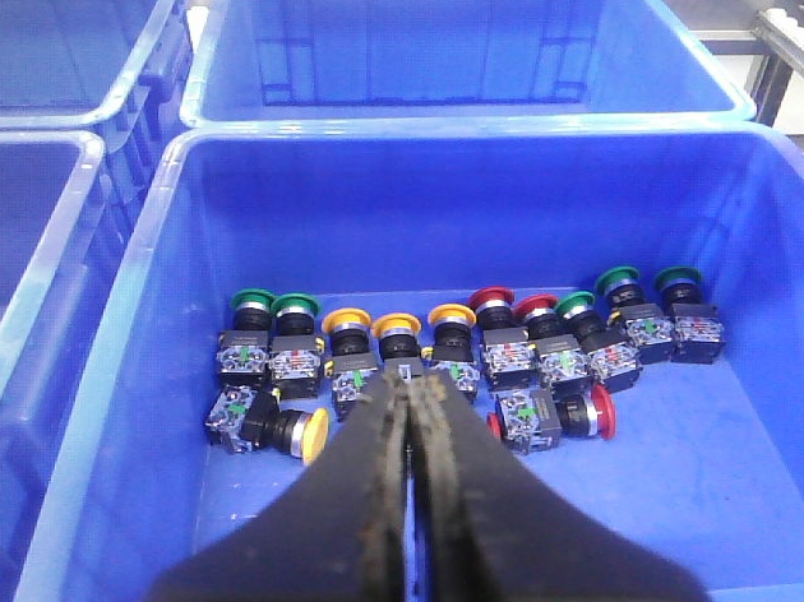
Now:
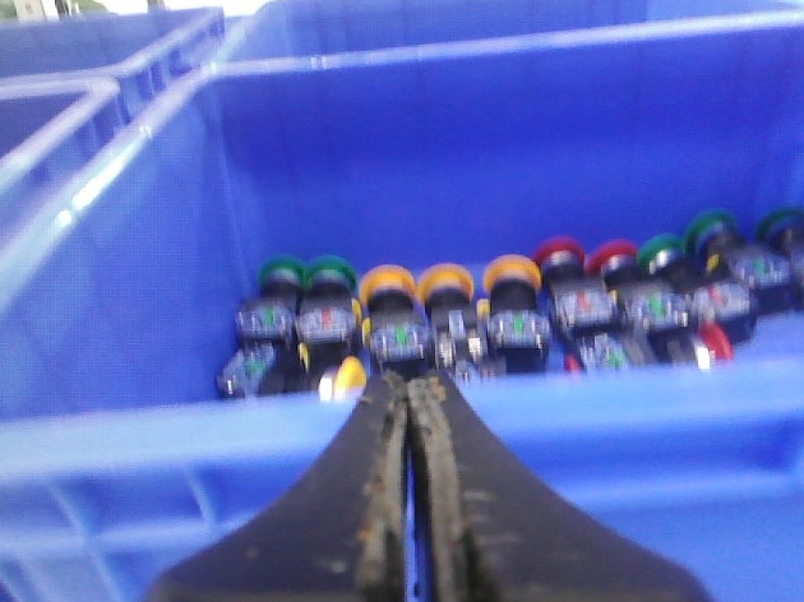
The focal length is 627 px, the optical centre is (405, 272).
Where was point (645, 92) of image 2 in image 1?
[580, 175]
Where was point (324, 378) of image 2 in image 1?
[297, 425]
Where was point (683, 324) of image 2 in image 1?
[582, 384]
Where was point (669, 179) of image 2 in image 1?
[591, 238]
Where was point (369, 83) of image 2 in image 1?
[341, 153]
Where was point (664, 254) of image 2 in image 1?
[577, 305]
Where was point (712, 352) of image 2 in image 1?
[600, 413]
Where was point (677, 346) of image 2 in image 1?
[574, 405]
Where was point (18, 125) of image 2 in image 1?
[1, 164]
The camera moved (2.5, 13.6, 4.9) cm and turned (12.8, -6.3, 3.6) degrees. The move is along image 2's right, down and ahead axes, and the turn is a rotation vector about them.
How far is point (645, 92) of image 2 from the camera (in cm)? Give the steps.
Same point in image 1: (580, 175)
Lens distortion: small
With the camera's turn undone = (580, 175) rotated by (-12.8, 6.3, -3.6) degrees = (652, 302)
Parallax in y = 302 - 92 = 210 px
Pixels from centre = 302 - 272 = 30 px
Depth = (focal length * move down - pixels from centre * move ahead) / parallax = (627 * 13.6 - 30 * 4.9) / 210 = (8527.2 - 147) / 210 = 8380.2 / 210 = 39.9 cm
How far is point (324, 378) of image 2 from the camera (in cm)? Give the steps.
Same point in image 1: (297, 425)
Lens distortion: small
With the camera's turn undone = (297, 425) rotated by (-12.8, 6.3, -3.6) degrees = (376, 587)
Parallax in y = 587 - 378 = 209 px
Pixels from centre = 587 - 272 = 315 px
Depth = (focal length * move down - pixels from centre * move ahead) / parallax = (627 * 13.6 - 315 * 4.9) / 209 = (8527.2 - 1543.5) / 209 = 6983.7 / 209 = 33.4 cm
